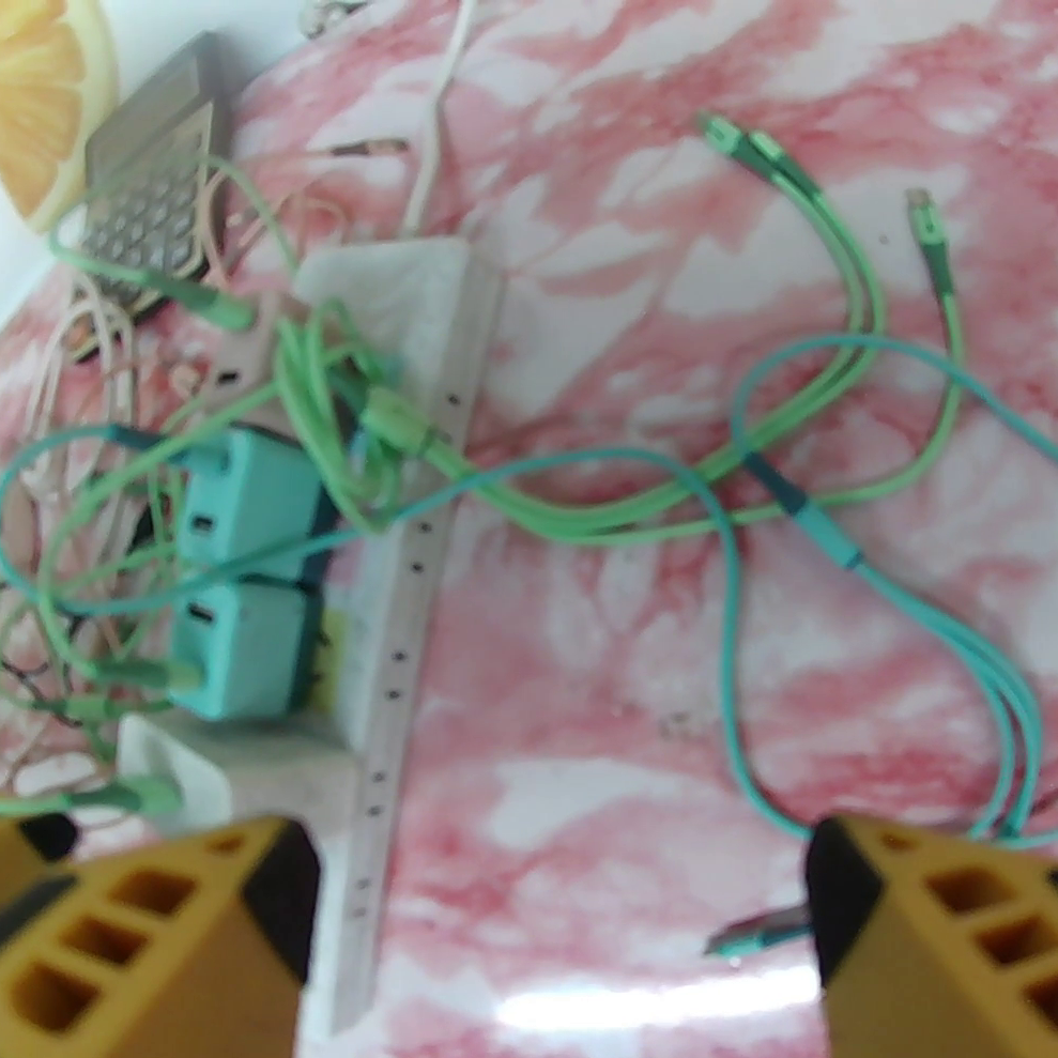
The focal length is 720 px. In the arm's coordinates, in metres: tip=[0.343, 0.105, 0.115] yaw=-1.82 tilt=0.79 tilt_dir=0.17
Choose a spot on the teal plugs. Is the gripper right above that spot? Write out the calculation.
Teal plugs: at (258, 649)
Going straight down, the gripper lands at: (724, 769)
Gap right in the image ≈ -0.121 m
Gap up in the image ≈ 0.035 m
Image right, in the arm's axes = (cos(yaw), sin(yaw)) = (cos(-1.82), sin(-1.82)) = (-0.247, -0.969)
Image up, in the arm's axes = (-sin(yaw), cos(yaw)) = (0.969, -0.247)
Move = gap right · image right + gap up · image up = -0.121 · (-0.247, -0.969) + 0.035 · (0.969, -0.247) = (0.064, 0.109) m
Target = tip + move = (0.343, 0.105) + (0.064, 0.109) = (0.407, 0.214) m
Length of the move = √(0.064² + 0.109²) = 0.126 m
Lined up (within 0.02 m)? 0.126 ≥ 0.02, so no
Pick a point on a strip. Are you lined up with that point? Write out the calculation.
Strip: at (424, 536)
Going straight down, the gripper lands at: (724, 769)
Gap right in the image ≈ -0.089 m
Gap up in the image ≈ 0.073 m
Image right, in the arm's axes = (cos(yaw), sin(yaw)) = (cos(-1.82), sin(-1.82)) = (-0.247, -0.969)
Image up, in the arm's axes = (-sin(yaw), cos(yaw)) = (0.969, -0.247)
Move = gap right · image right + gap up · image up = -0.089 · (-0.247, -0.969) + 0.073 · (0.969, -0.247) = (0.093, 0.068) m
Target = tip + move = (0.343, 0.105) + (0.093, 0.068) = (0.436, 0.173) m
Length of the move = √(0.093² + 0.068²) = 0.115 m
Lined up (within 0.02 m)? 0.115 ≥ 0.02, so no
